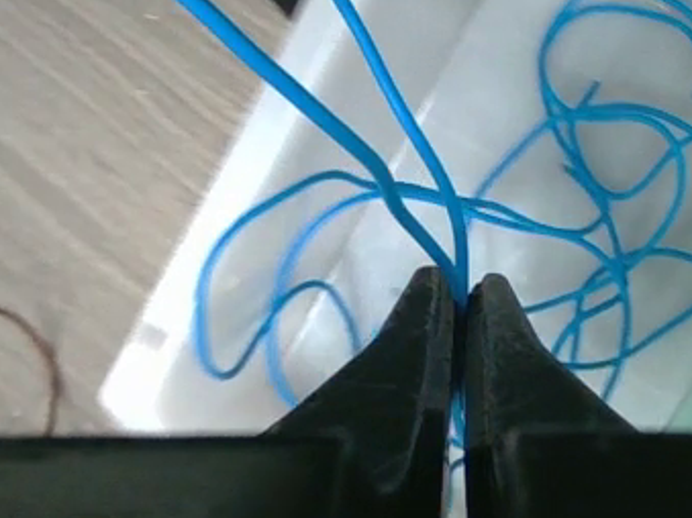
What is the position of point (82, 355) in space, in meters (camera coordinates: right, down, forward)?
(-0.077, 0.028, 0.281)

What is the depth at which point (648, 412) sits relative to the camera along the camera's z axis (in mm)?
221

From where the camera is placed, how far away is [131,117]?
0.872ft

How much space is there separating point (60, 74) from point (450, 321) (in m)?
0.19

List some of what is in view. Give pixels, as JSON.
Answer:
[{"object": "blue cable", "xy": [601, 164]}]

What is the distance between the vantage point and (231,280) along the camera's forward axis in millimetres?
185

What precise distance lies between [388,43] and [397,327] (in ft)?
0.29

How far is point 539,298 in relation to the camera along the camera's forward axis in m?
0.23

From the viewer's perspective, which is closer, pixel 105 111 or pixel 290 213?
pixel 290 213

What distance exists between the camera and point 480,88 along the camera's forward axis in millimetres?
227

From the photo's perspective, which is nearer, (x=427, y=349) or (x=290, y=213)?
(x=427, y=349)

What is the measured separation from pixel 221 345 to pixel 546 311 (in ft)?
0.28

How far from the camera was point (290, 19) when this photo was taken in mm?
240

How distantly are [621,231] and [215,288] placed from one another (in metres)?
0.10

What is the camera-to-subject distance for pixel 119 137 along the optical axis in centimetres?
26.8

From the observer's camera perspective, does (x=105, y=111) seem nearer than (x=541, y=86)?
No

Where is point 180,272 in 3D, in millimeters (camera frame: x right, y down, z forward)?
(-31, 2, 178)

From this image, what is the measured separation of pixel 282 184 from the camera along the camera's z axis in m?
0.18
